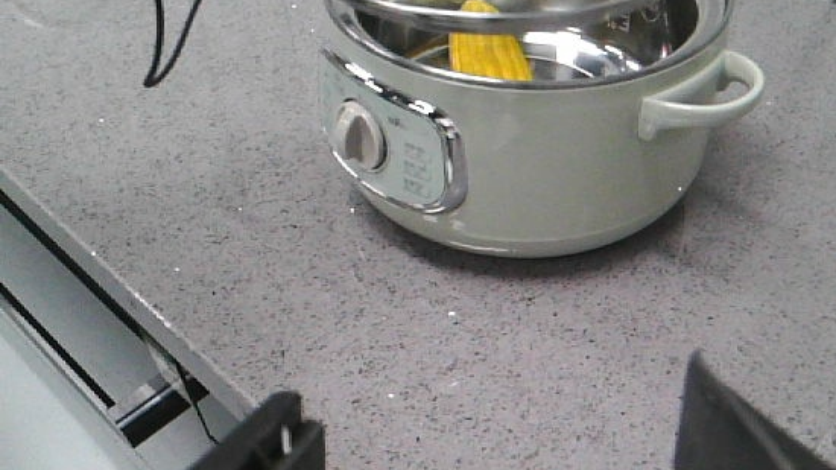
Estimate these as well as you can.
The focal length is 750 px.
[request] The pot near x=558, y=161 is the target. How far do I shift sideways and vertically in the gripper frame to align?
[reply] 3.5 cm to the right, 2.9 cm down
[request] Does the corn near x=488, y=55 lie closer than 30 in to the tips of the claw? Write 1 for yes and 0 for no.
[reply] 1
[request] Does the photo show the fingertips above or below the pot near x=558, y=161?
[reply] Below
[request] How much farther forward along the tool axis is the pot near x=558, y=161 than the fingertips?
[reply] About 27.7 cm
